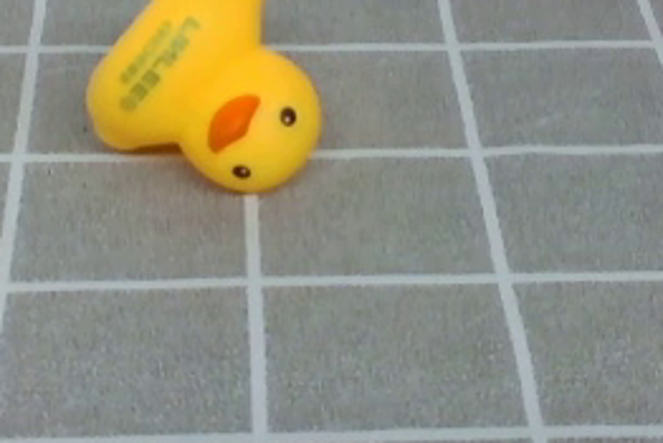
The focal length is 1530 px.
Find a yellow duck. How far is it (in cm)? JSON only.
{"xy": [191, 79], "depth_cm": 30.6}
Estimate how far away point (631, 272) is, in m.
0.30
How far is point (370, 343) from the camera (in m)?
0.29
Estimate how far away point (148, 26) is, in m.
0.31
